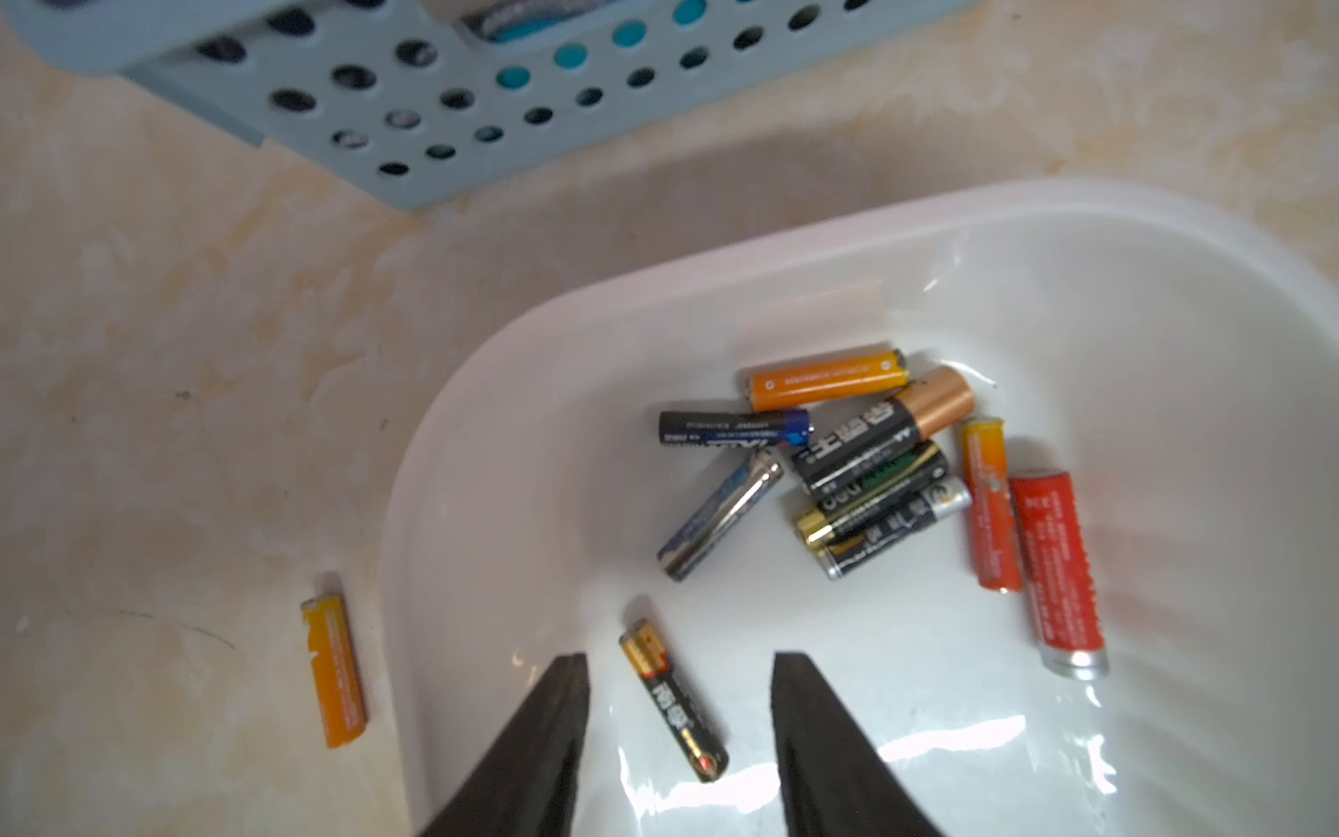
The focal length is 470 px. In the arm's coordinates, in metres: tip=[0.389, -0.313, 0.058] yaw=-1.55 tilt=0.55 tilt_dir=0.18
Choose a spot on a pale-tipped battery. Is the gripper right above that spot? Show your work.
Pale-tipped battery: pixel (746, 486)
Spot straight below the gripper: (692, 602)
Gap right in the image: about 0.017 m
Gap up in the image: about 0.033 m
Image right, in the arm's axes = (cos(yaw), sin(yaw)) = (cos(-1.55), sin(-1.55)) = (0.021, -1.000)
Image up, in the arm's axes = (-sin(yaw), cos(yaw)) = (1.000, 0.021)
Move = gap right * image right + gap up * image up = 0.017 * (0.021, -1.000) + 0.033 * (1.000, 0.021) = (0.033, -0.016) m
New position = tip + move = (0.389, -0.313) + (0.033, -0.016) = (0.422, -0.329) m
Distance to move = sqrt(0.033^2 + (-0.016)^2) = 0.037 m
Lined up (within 0.02 m)? 0.037 >= 0.02, so no
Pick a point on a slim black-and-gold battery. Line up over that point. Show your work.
Slim black-and-gold battery: pixel (639, 640)
Spot straight below the gripper: (692, 602)
Gap right in the image: about -0.016 m
Gap up in the image: about -0.010 m
Image right, in the arm's axes = (cos(yaw), sin(yaw)) = (cos(-1.55), sin(-1.55)) = (0.021, -1.000)
Image up, in the arm's axes = (-sin(yaw), cos(yaw)) = (1.000, 0.021)
Move = gap right * image right + gap up * image up = -0.016 * (0.021, -1.000) + (-0.010) * (1.000, 0.021) = (-0.010, 0.016) m
New position = tip + move = (0.389, -0.313) + (-0.010, 0.016) = (0.379, -0.297) m
Distance to move = sqrt((-0.010)^2 + 0.016^2) = 0.019 m
Lined up already (within 0.02 m)? 0.019 < 0.02, so yes
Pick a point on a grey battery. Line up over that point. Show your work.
Grey battery: pixel (946, 498)
Spot straight below the gripper: (692, 602)
Gap right in the image: about 0.070 m
Gap up in the image: about 0.030 m
Image right, in the arm's axes = (cos(yaw), sin(yaw)) = (cos(-1.55), sin(-1.55)) = (0.021, -1.000)
Image up, in the arm's axes = (-sin(yaw), cos(yaw)) = (1.000, 0.021)
Move = gap right * image right + gap up * image up = 0.070 * (0.021, -1.000) + 0.030 * (1.000, 0.021) = (0.031, -0.069) m
New position = tip + move = (0.389, -0.313) + (0.031, -0.069) = (0.420, -0.382) m
Distance to move = sqrt(0.031^2 + (-0.069)^2) = 0.076 m
Lined up already (within 0.02 m)? 0.076 >= 0.02, so no
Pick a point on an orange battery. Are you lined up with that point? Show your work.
Orange battery: pixel (323, 612)
Spot straight below the gripper: (692, 602)
Gap right in the image: about -0.117 m
Gap up in the image: about -0.005 m
Image right, in the arm's axes = (cos(yaw), sin(yaw)) = (cos(-1.55), sin(-1.55)) = (0.021, -1.000)
Image up, in the arm's axes = (-sin(yaw), cos(yaw)) = (1.000, 0.021)
Move = gap right * image right + gap up * image up = -0.117 * (0.021, -1.000) + (-0.005) * (1.000, 0.021) = (-0.007, 0.117) m
New position = tip + move = (0.389, -0.313) + (-0.007, 0.117) = (0.382, -0.196) m
Distance to move = sqrt((-0.007)^2 + 0.117^2) = 0.117 m
Lined up (within 0.02 m)? 0.117 >= 0.02, so no
